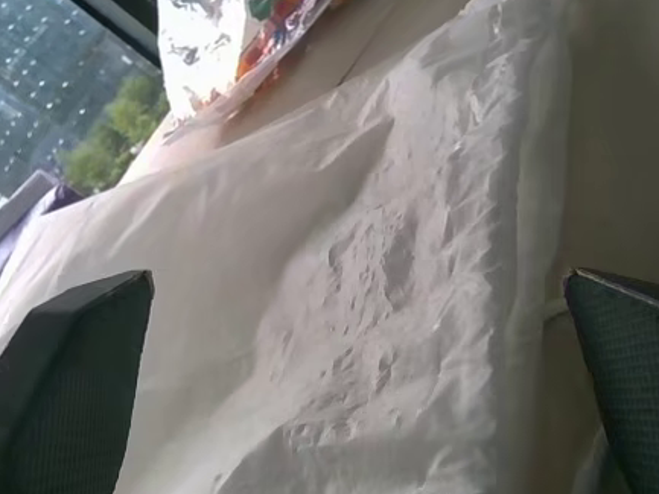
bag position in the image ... column 361, row 342
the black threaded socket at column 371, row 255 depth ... black threaded socket not found
